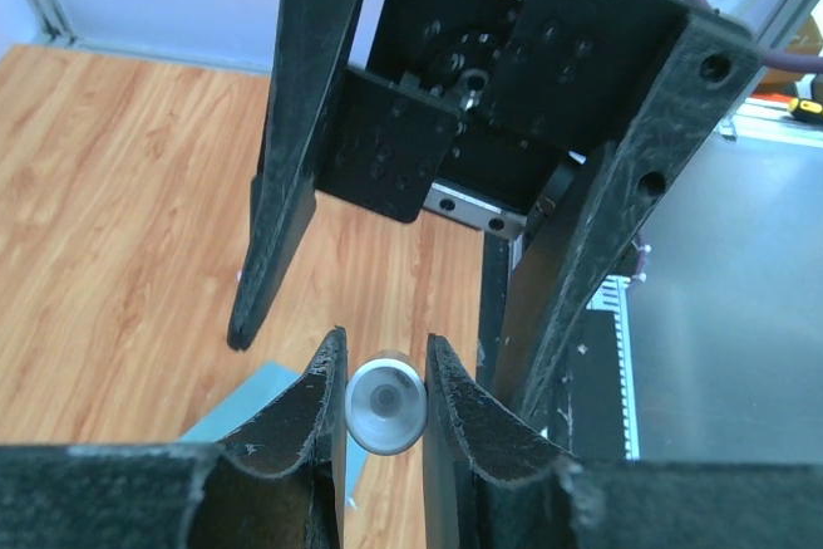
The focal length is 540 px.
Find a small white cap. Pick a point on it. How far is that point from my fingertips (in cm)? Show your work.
Where the fingertips would meet: pixel (389, 344), depth ≈ 14.9 cm
Small white cap: pixel (387, 388), depth ≈ 11.7 cm
Forward = object depth - fingertip depth = 11.7 - 14.9 = -3.2 cm
Right of the fingertips ≈ 0.0 cm
Down from the fingertips ≈ 0.6 cm
Distance = √(forward² + right² + down²) = √((-3.2)² + 0.0² + 0.6²) = 3.3 cm
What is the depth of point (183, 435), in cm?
50.1
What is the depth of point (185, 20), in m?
0.820
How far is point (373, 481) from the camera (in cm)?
49.2
